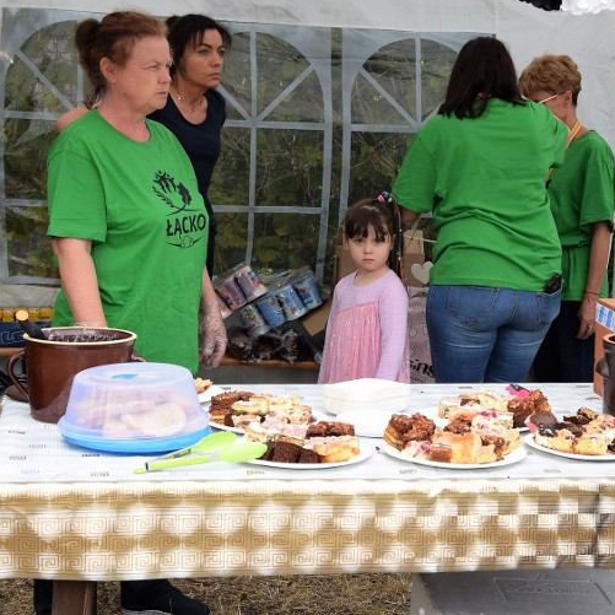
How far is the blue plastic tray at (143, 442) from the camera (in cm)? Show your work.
Opposite edges: (60, 433), (209, 434)
Physical size ≈ 30.9 cm
Size in pixels = √((209 - 60)² + (434 - 433)²) = 149 px
Focal length ≈ 1090 px
Distance from the camera = focal length · physical size / size in pixels = 1090 · 30.9 / 149 = 226.0 cm
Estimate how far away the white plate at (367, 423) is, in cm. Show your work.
Opposite edges: (335, 418), (391, 418)
Physical size ≈ 12.9 cm
Size in pixels = 391 - 335 = 56 px
Distance from the camera = focal length · physical size / size in pixels = 1090 · 12.9 / 56 = 251.1 cm
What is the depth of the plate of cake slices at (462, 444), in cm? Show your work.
Opposite edges: (383, 440), (523, 442)
Physical size ≈ 30.1 cm
Size in pixels = √((523 - 383)² + (442 - 440)²) = 140 px
Distance from the camera = focal length · physical size / size in pixels = 1090 · 30.1 / 140 = 234.3 cm
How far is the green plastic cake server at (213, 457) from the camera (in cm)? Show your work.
Opposite edges: (146, 463), (266, 450)
Physical size ≈ 24.9 cm
Size in pixels = √((266 - 146)² + (463 - 450)²) = 121 px
Distance from the camera = focal length · physical size / size in pixels = 1090 · 24.9 / 121 = 224.3 cm
